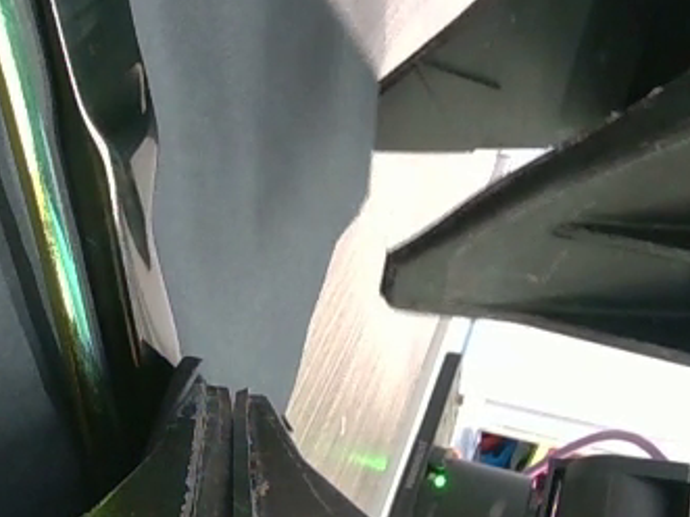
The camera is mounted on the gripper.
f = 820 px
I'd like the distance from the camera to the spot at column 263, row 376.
206 mm.

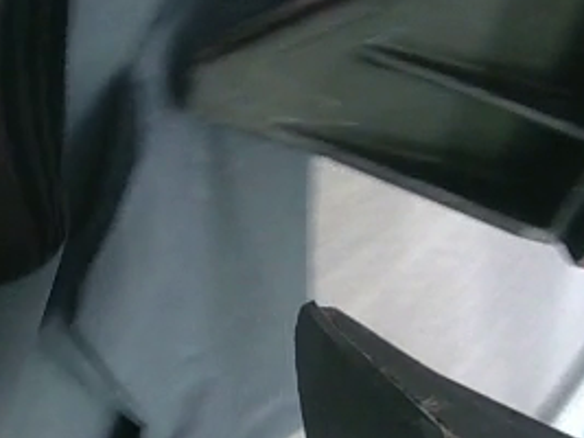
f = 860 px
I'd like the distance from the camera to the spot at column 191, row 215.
196 mm.

